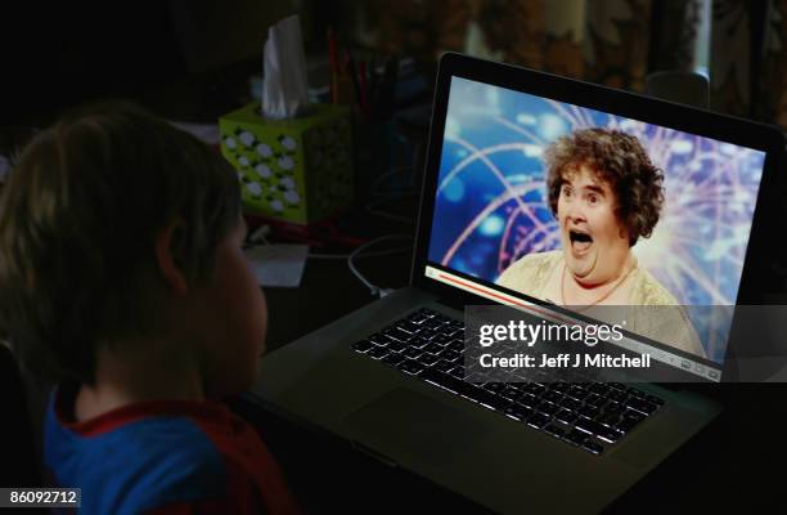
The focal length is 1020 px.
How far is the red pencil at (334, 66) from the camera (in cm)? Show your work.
Edges: (332, 29), (335, 103)
Real size across the view ≈ 11.8 cm
Size in pixels = √((335 − 332)² + (103 − 29)²) = 74 px
Distance from the camera = focal length × real size / size in pixels = 1020 × 11.8 / 74 = 162.6 cm
